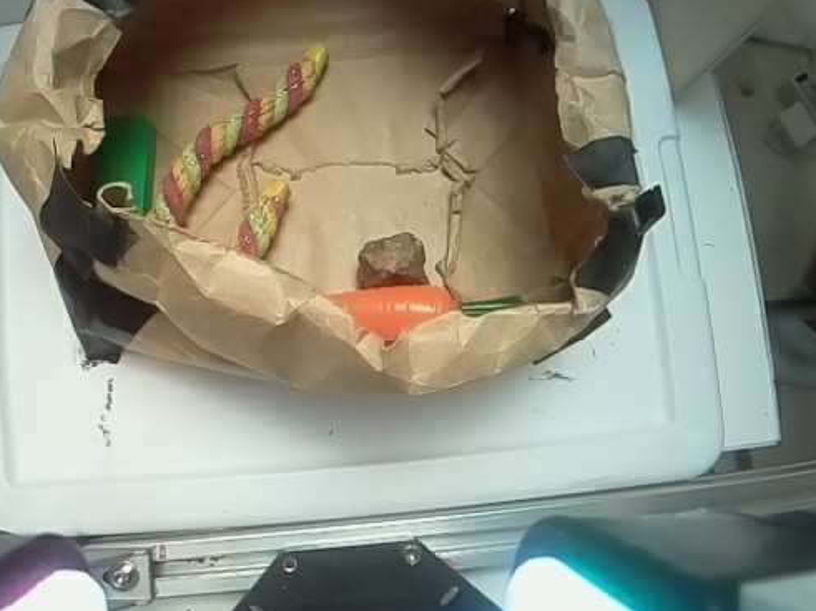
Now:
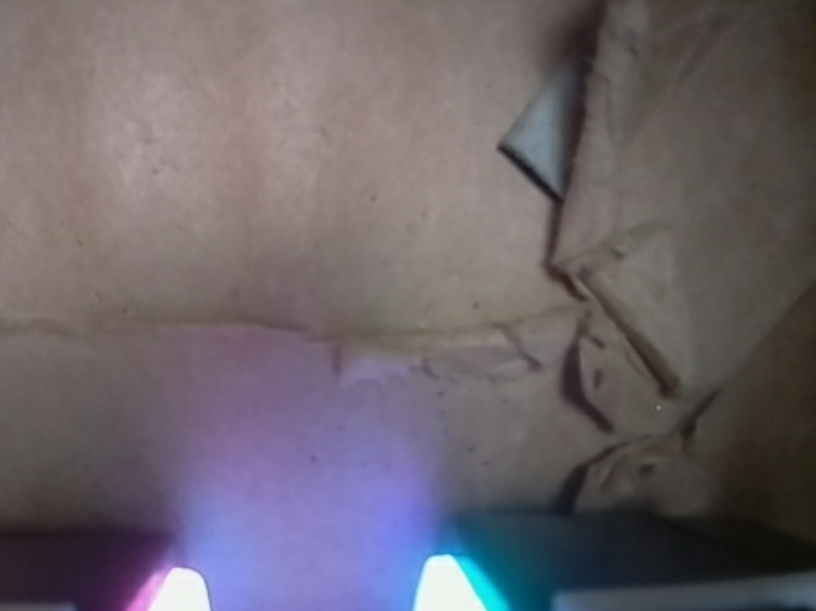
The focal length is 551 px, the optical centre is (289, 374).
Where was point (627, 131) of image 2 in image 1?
[449, 125]
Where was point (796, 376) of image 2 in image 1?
[499, 169]
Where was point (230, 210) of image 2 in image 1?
[376, 143]
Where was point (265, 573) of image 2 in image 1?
[384, 212]
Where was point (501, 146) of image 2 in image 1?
[425, 130]
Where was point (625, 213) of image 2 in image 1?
[450, 139]
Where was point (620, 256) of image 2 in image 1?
[450, 147]
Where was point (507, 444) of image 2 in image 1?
[432, 184]
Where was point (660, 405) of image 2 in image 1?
[464, 175]
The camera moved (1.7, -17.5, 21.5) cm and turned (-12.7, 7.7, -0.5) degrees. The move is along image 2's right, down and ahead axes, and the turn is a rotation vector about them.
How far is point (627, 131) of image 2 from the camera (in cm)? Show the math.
Same point in image 1: (449, 125)
Lens distortion: too large to triangulate
Depth by eye ≈ 5.4 cm
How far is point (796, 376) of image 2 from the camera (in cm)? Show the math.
Same point in image 1: (499, 169)
Lens distortion: too large to triangulate
Depth by eye ≈ 6.0 cm
